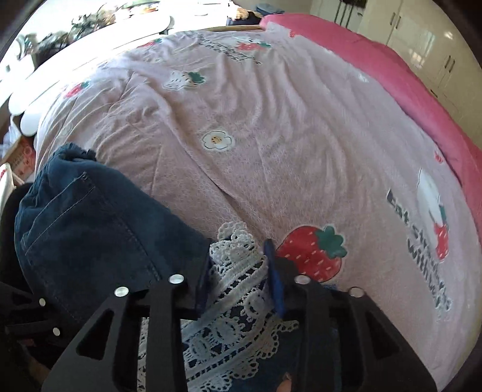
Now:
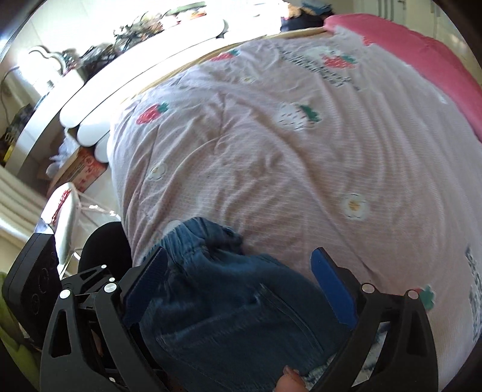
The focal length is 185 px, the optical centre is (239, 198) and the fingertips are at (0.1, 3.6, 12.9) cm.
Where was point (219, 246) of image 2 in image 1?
[76, 157]
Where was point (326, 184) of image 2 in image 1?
[190, 125]
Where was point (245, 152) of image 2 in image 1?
[129, 107]
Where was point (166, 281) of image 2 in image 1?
[38, 191]
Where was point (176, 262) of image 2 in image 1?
[45, 173]
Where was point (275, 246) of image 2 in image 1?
[129, 172]
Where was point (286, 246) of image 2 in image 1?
[138, 172]
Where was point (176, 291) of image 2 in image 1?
[42, 198]
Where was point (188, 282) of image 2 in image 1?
[49, 189]
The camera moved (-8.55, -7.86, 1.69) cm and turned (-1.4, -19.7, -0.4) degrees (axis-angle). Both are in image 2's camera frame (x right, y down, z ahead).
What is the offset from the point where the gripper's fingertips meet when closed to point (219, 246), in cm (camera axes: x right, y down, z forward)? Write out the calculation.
In image 1: (76, 157)
Lens distortion: too large to triangulate
Depth ≈ 13.8 cm
Right of the camera = (x - centre x) · depth / focal length = (219 - 239) · 13.8 / 185 = -1.5 cm
Down from the camera = (y - centre y) · depth / focal length = (246 - 198) · 13.8 / 185 = 3.6 cm
Offset = (right, down, depth) - fingertips = (-1.5, 3.6, 13.8) - (0.1, 3.6, 12.9) = (-1.6, 0.0, 0.9) cm
Between the fingers? maybe
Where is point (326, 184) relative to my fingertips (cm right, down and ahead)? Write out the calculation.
In image 1: (190, 125)
Lens distortion: too large to triangulate
Depth ≈ 19.4 cm
Right of the camera ≈ 9.9 cm
Down from the camera ≈ -1.6 cm
Offset = (right, down, depth) - fingertips = (9.9, -1.6, 19.4) - (0.1, 3.6, 12.9) = (9.8, -5.2, 6.5) cm
Between the fingers? no
